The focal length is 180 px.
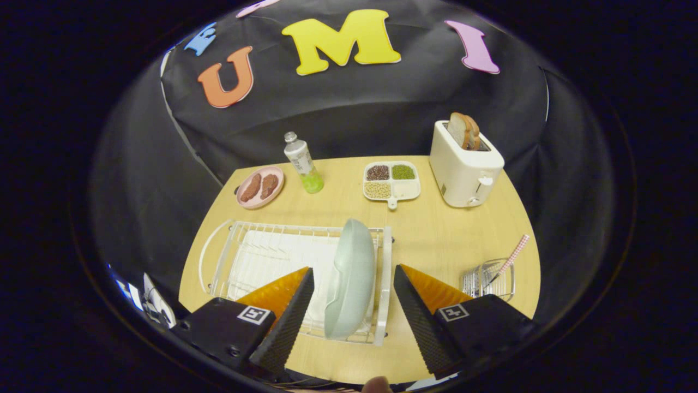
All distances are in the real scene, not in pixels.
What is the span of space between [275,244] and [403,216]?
332 mm

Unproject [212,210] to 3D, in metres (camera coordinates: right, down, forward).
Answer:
(-0.593, 0.044, 0.559)

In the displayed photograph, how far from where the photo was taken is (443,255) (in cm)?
33.6

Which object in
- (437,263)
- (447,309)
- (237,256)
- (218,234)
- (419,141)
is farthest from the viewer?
(419,141)

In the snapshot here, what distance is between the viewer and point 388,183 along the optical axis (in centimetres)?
49.4

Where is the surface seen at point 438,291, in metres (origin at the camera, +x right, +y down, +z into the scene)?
(0.057, 0.069, 0.094)

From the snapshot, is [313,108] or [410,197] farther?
[313,108]

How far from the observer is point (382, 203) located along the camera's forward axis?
1.513ft

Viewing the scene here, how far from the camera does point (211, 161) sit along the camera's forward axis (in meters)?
0.686

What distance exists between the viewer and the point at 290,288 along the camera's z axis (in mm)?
105

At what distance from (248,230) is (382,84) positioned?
0.662m

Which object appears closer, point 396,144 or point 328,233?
point 328,233

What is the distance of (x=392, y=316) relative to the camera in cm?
26.9

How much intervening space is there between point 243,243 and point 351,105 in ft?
1.981

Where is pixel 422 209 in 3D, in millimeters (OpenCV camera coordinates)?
(176, 23, 426)

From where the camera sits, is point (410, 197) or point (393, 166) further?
point (393, 166)

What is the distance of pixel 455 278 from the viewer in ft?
0.969

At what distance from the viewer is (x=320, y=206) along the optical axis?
48.9 cm

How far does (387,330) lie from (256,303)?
0.304 m

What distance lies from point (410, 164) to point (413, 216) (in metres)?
0.219

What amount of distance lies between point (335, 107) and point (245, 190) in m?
0.476

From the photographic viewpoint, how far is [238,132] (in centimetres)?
58.3

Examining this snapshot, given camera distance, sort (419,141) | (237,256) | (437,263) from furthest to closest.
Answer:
(419,141)
(237,256)
(437,263)
